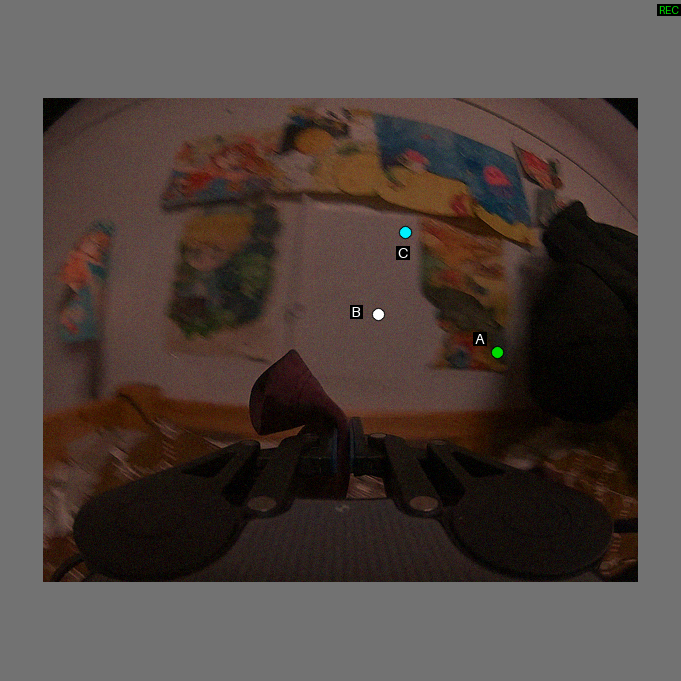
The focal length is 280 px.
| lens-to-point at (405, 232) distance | 58.7 centimetres |
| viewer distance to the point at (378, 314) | 58.5 centimetres |
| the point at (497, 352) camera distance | 61.8 centimetres |
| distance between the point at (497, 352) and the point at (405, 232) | 36.9 centimetres |
